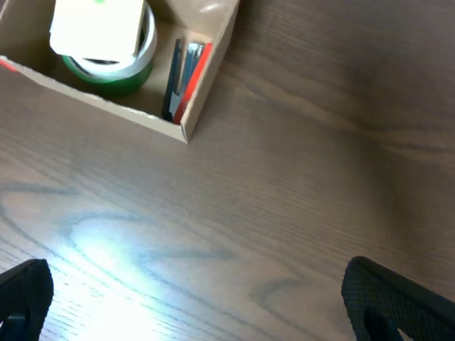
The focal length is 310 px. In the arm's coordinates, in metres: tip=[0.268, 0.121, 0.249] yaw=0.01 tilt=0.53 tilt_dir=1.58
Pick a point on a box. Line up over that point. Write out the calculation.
Box: pixel (191, 19)
Where the gripper would land: (196, 223)
Gap right in the image ≈ -0.009 m
Gap up in the image ≈ 0.230 m
Image right, in the arm's axes = (cos(yaw), sin(yaw)) = (cos(0.01), sin(0.01)) = (1.000, 0.010)
Image up, in the arm's axes = (-sin(yaw), cos(yaw)) = (-0.010, 1.000)
Move = gap right × image right + gap up × image up = -0.009 × (1.000, 0.010) + 0.230 × (-0.010, 1.000) = (-0.011, 0.230) m
New position = tip + move = (0.268, 0.121) + (-0.011, 0.230) = (0.257, 0.351) m
Distance to move = √((-0.011)² + 0.230²) = 0.230 m
Lined up to begin with (within 0.02 m)? 0.230 ≥ 0.02, so no
